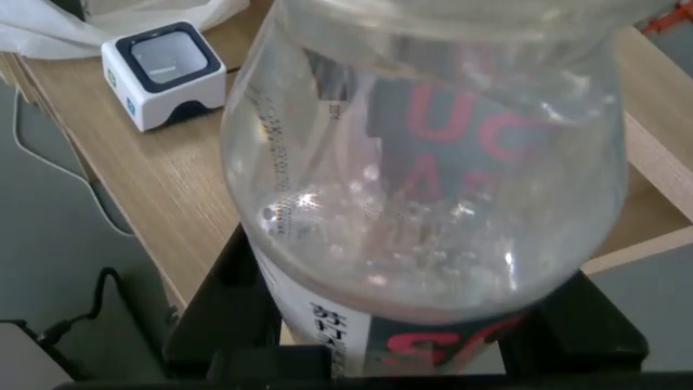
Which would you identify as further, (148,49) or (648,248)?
(148,49)

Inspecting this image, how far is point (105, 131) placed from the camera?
1.364ft

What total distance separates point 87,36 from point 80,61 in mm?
36

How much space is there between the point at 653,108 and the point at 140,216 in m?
0.480

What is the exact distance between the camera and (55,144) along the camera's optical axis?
3.657 ft

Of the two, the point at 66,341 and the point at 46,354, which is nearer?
the point at 46,354

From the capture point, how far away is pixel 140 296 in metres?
0.989

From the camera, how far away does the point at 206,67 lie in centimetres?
43.1

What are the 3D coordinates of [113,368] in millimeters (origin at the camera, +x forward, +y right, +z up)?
(887, -588, -447)

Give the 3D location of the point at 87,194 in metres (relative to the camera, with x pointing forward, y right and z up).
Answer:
(1.073, -0.788, -0.006)

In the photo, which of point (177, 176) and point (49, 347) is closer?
point (177, 176)

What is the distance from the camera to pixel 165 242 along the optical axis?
38.3 cm

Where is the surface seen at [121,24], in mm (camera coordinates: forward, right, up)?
(495, -315, 237)

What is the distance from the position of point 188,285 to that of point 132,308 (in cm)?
76.4

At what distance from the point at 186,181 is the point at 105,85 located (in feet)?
0.551

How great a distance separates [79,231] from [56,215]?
8.1 centimetres

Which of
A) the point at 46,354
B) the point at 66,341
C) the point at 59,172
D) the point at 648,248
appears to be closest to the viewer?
the point at 648,248

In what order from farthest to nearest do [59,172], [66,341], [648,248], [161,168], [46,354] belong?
[59,172] → [66,341] → [46,354] → [161,168] → [648,248]

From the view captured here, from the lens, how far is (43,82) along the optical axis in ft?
1.366

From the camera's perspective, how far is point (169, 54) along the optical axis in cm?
42.8

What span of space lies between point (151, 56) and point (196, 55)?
2.01 inches

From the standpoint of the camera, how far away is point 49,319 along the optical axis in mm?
890

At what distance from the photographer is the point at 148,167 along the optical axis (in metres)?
0.416
